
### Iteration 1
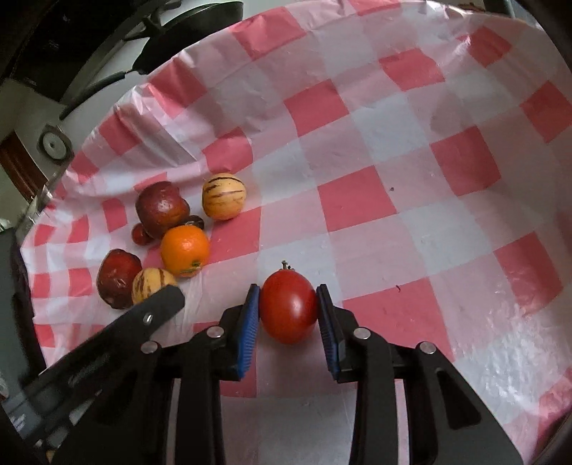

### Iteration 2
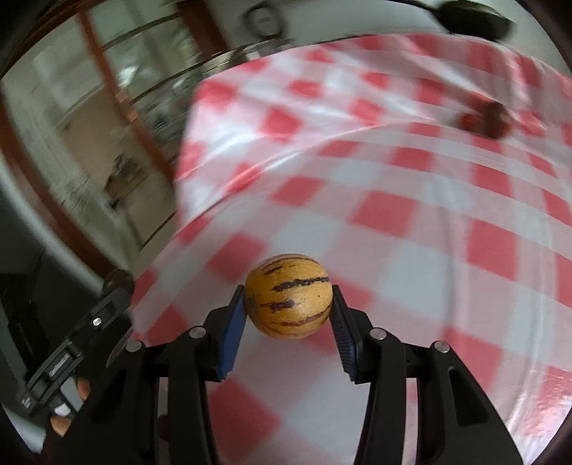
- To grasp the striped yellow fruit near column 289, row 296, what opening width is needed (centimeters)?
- That'd be about 4 cm.
